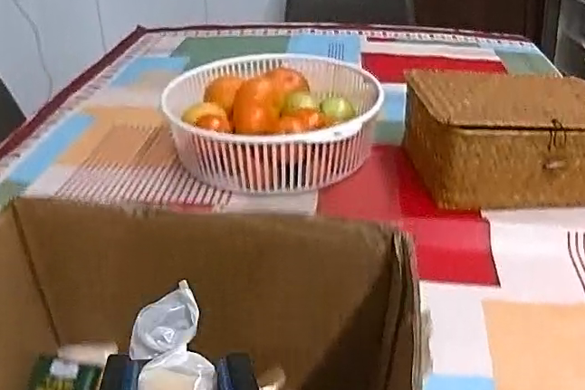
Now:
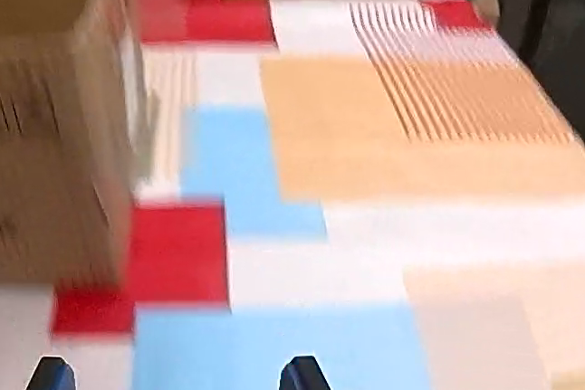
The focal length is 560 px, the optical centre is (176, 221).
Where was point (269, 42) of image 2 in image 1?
[491, 278]
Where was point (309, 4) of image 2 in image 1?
[526, 226]
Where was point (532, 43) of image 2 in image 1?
out of view
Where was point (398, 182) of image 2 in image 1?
out of view
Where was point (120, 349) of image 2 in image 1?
out of view
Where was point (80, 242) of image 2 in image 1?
out of view
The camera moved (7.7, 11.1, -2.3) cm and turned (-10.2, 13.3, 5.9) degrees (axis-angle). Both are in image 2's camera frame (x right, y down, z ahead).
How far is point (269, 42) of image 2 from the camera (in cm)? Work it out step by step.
In image 1: (491, 278)
Lens distortion: too large to triangulate
Estimated depth ≈ 49.7 cm
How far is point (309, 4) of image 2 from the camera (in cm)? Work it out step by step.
In image 1: (526, 226)
Lens distortion: too large to triangulate
Estimated depth ≈ 55.3 cm
